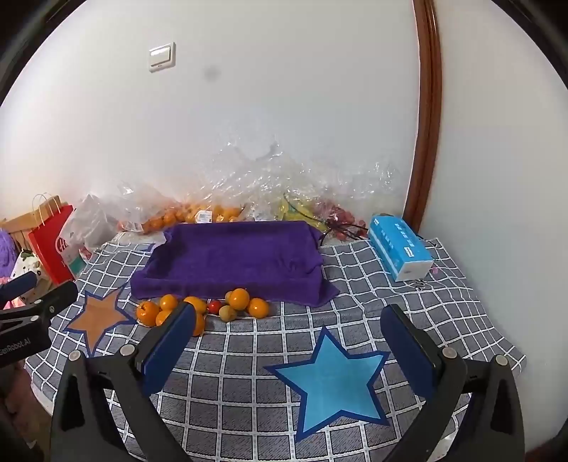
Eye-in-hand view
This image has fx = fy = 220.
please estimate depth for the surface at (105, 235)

558 mm

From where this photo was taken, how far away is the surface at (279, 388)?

231 mm

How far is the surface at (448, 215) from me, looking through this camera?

505 mm

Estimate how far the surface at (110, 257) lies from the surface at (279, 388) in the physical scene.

496 mm

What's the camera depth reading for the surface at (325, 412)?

205 mm

